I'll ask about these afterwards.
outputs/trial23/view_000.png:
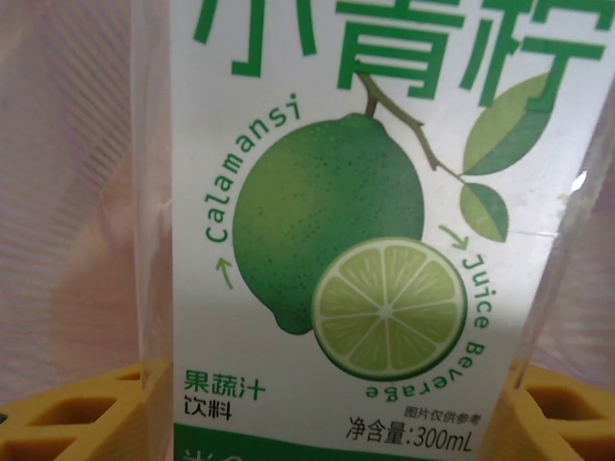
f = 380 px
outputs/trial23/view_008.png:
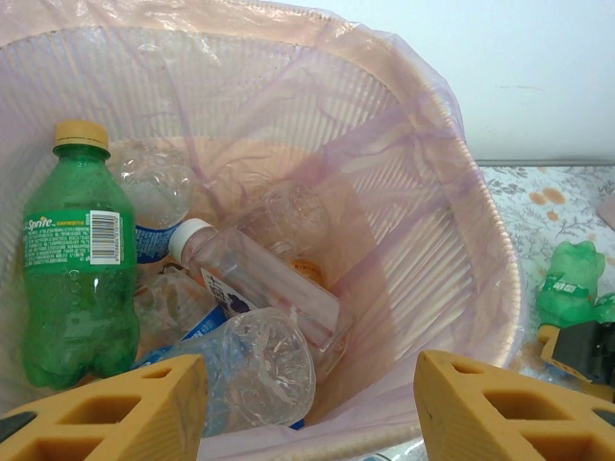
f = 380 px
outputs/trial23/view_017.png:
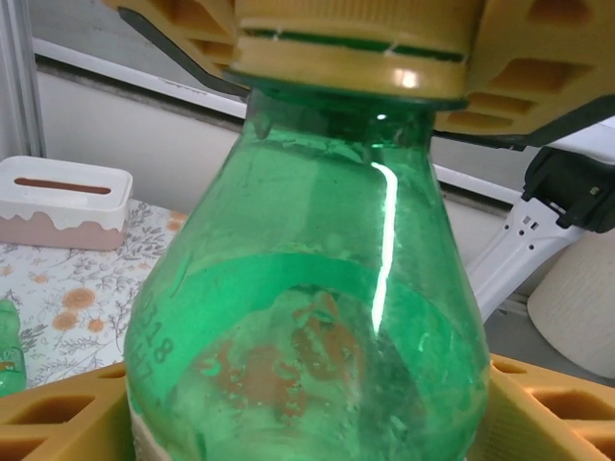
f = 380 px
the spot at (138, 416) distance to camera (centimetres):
6.2
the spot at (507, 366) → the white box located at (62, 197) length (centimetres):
63.6
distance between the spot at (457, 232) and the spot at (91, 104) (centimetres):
83.7
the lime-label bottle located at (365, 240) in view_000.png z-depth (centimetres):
6.1
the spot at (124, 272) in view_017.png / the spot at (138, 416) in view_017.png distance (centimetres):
59.3
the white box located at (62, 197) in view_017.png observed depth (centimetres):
56.4
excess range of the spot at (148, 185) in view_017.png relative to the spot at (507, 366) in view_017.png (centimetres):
79.5
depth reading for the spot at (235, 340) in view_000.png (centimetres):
6.6
